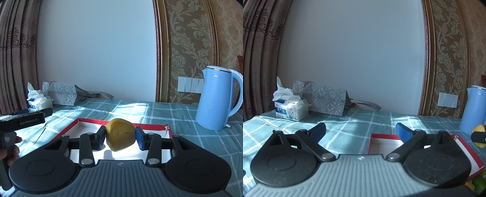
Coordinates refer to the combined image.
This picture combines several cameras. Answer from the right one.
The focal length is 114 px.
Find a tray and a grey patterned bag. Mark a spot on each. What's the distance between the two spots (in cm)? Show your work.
Tray: pixel (380, 135), depth ≈ 31.0 cm
Grey patterned bag: pixel (325, 100), depth ≈ 49.8 cm
Offset across the image ≈ 24.0 cm
Depth offset = 49.8 - 31.0 = 18.8 cm
Straight-line distance = sqrt(offset across the image^2 + depth offset^2) = sqrt(24.0^2 + 18.8^2) = 30.5 cm
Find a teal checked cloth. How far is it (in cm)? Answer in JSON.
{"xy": [348, 128], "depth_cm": 39.8}
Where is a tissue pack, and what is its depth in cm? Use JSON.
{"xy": [291, 108], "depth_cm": 37.2}
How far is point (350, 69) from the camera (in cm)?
75.5
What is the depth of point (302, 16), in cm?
74.7
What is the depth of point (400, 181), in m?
0.040
